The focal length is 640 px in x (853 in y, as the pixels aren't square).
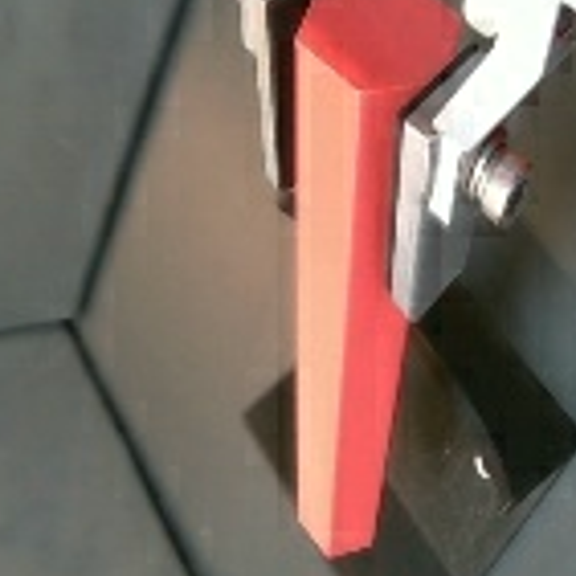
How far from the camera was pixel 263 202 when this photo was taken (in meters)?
0.356

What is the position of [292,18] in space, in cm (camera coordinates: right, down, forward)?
(0.1, -4.2, 13.5)

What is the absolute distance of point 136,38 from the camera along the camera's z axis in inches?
15.56

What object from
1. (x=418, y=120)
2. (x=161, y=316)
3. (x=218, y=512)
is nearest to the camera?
(x=418, y=120)

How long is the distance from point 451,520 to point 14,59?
0.329 meters

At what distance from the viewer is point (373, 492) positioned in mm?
203

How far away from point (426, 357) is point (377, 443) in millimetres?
51

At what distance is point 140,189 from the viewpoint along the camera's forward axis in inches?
16.86

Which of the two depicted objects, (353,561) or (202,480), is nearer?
(353,561)

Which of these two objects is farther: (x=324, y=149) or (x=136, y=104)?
(x=136, y=104)

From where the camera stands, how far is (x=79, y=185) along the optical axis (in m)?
0.437

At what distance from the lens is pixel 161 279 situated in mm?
418

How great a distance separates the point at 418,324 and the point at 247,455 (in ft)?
0.559

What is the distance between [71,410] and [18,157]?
134mm

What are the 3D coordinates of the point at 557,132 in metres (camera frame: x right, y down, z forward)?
(0.107, -0.046, 0.249)

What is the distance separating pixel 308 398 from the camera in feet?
0.585

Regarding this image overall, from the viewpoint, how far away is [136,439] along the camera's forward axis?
445 millimetres

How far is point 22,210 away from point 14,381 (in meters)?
0.098

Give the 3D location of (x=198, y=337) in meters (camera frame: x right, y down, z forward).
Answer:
(-0.055, 0.023, 0.397)

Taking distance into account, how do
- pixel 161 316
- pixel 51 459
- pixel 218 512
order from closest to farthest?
pixel 218 512 → pixel 161 316 → pixel 51 459

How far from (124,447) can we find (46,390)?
0.237ft

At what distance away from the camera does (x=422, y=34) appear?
124 mm

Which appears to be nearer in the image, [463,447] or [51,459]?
[463,447]
